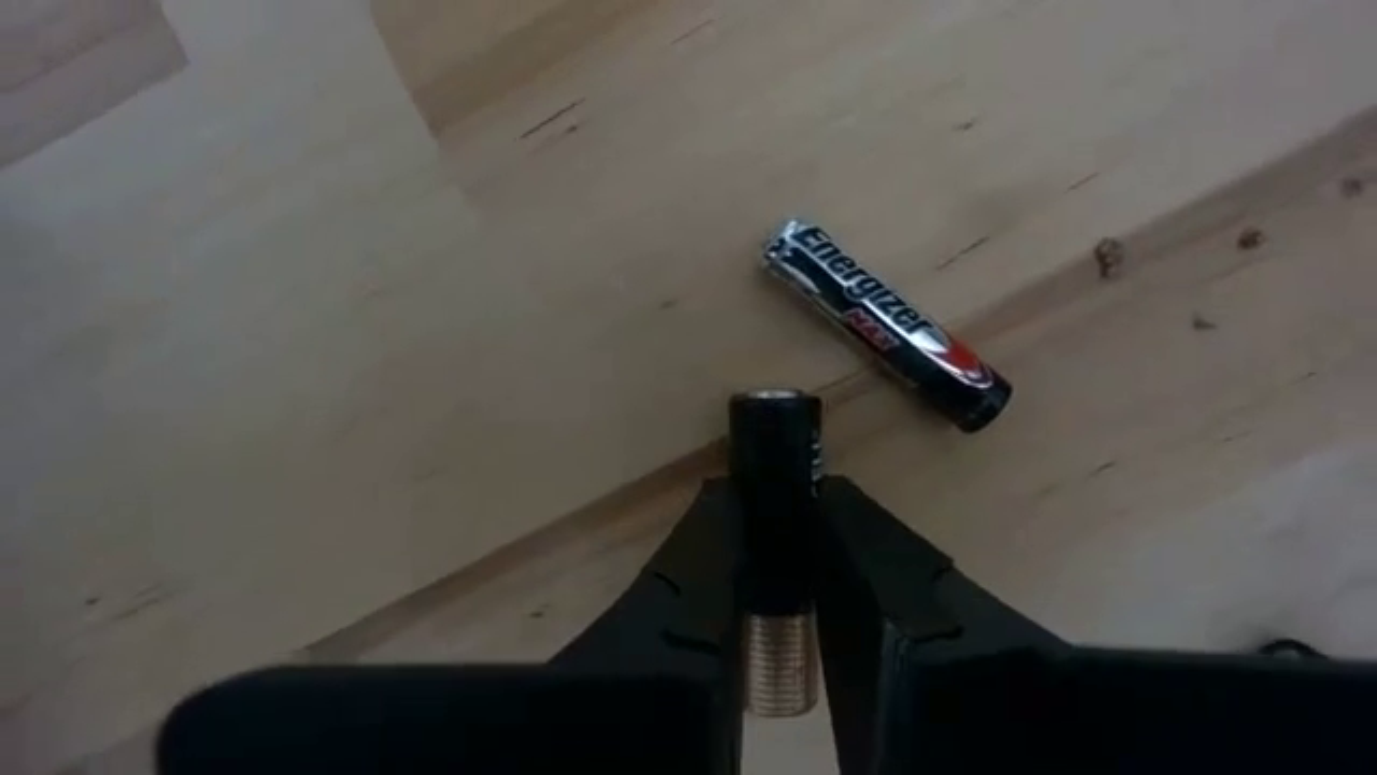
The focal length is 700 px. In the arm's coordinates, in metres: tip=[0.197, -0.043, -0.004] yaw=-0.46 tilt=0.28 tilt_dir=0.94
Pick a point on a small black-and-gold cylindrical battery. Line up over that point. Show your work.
Small black-and-gold cylindrical battery: at (775, 517)
Going straight down, the gripper lands at: (752, 505)
Gap right in the picture: about 0.002 m
Gap up in the picture: about 0.001 m
Picture right, in the arm's axes = (cos(yaw), sin(yaw)) = (cos(-0.46), sin(-0.46)) = (0.896, -0.444)
Picture up, in the arm's axes = (-sin(yaw), cos(yaw)) = (0.444, 0.896)
Move = gap right * picture right + gap up * picture up = 0.002 * (0.896, -0.444) + 0.001 * (0.444, 0.896) = (0.002, 0.000) m
New position = tip + move = (0.197, -0.043) + (0.002, 0.000) = (0.199, -0.043) m
Distance to move = sqrt(0.002^2 + 0.000^2) = 0.002 m
Lined up already (within 0.02 m)? 0.002 < 0.02, so yes
